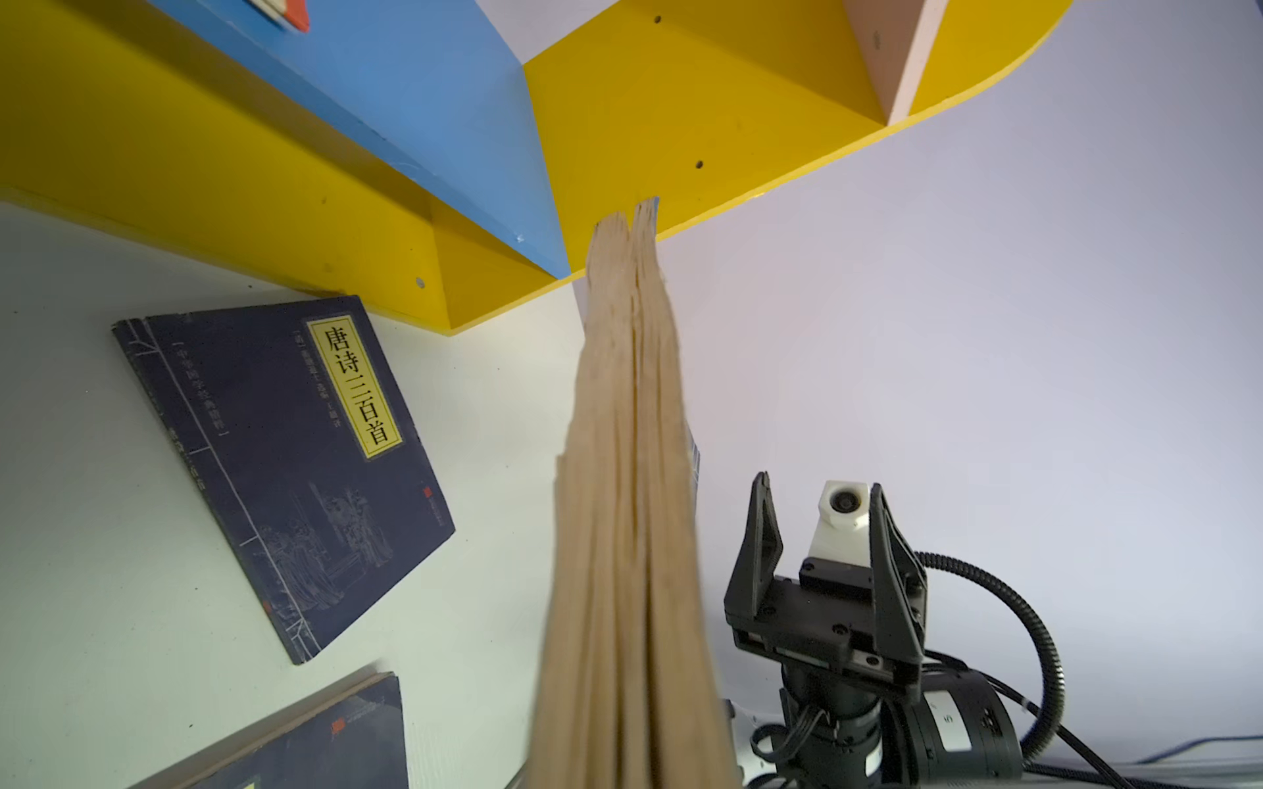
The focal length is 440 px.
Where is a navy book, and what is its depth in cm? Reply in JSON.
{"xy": [273, 392], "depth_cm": 26.7}
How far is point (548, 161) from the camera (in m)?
0.396
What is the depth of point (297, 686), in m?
0.244
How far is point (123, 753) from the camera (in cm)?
18.0
